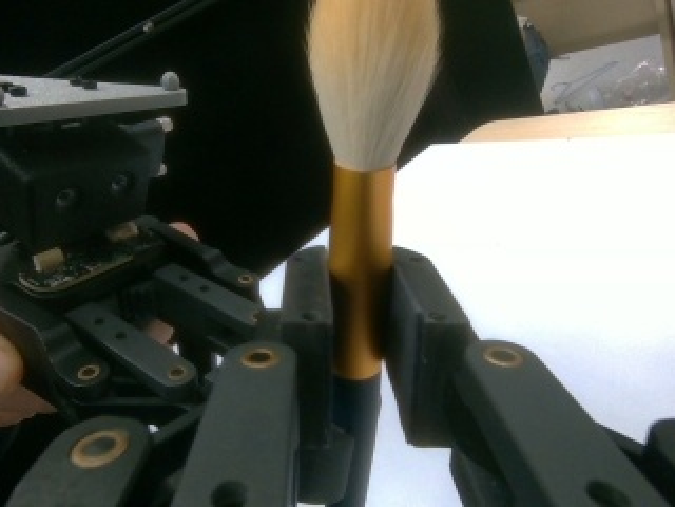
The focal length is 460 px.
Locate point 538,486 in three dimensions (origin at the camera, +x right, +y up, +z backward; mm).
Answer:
(21, -24, -49)

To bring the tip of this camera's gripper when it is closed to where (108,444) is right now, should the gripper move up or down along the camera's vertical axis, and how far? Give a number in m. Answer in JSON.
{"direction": "down", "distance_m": 0.017}

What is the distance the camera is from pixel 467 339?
75 millimetres

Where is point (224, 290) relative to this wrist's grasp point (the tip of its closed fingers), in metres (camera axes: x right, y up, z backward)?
(-0.042, -0.006, -0.045)

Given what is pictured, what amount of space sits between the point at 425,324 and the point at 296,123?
123.3cm

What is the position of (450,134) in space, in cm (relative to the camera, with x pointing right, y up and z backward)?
(36.4, 38.6, -150.8)

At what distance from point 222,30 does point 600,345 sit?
1.158 metres

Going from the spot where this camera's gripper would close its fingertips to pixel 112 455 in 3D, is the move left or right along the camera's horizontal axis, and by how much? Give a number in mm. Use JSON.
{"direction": "left", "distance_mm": 28}

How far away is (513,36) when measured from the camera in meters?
1.209

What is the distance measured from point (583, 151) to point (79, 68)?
3.469 ft

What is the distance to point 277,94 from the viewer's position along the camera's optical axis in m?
1.213

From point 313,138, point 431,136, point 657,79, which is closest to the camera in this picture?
point 313,138

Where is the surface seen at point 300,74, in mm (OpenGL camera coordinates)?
(-101, 483, -1237)

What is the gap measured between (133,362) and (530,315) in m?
0.252

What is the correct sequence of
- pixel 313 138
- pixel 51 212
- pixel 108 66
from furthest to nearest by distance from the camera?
pixel 313 138 → pixel 108 66 → pixel 51 212

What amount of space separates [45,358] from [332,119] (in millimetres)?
101

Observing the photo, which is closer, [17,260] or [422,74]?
[422,74]

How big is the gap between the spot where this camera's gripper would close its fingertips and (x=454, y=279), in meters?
0.265

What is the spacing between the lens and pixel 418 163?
1.927 ft

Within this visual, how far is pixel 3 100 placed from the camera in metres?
0.119

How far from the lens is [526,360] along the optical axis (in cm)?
7.1

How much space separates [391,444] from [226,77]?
3.598ft

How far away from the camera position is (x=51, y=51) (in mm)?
995

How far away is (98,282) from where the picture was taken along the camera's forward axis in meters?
0.147

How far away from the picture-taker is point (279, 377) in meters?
0.063

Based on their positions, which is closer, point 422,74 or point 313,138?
point 422,74

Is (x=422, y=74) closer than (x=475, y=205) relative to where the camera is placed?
Yes
